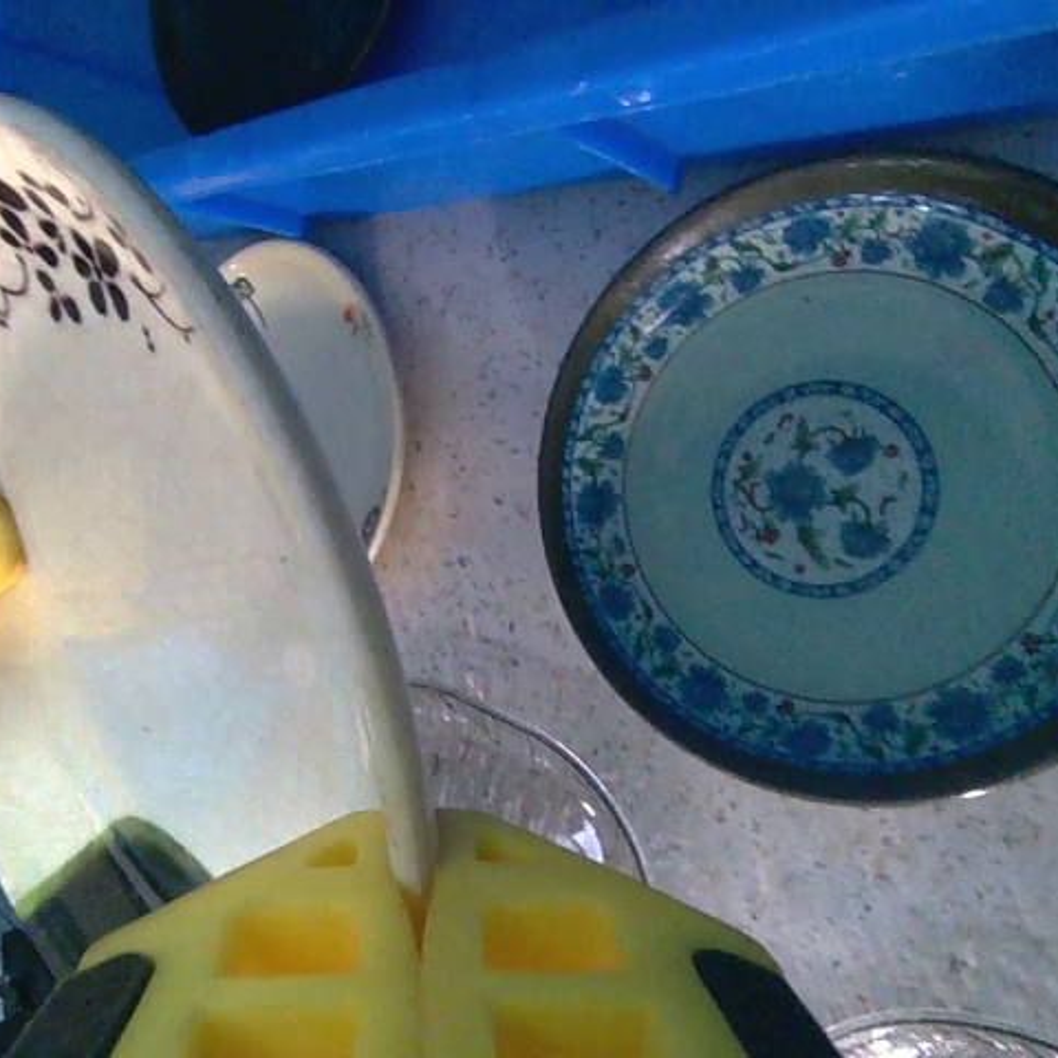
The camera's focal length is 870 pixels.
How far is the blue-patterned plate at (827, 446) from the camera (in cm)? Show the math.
Actual size ≈ 14.8 cm
Edge pixels: (824, 164), (824, 794)
Apparent size = 794 − 164 = 630 px
Depth = focal length × actual size / apparent size = 870 × 14.8 / 630 = 20.4 cm
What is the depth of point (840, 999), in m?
0.221
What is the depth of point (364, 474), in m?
0.324
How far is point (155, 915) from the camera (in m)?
0.069
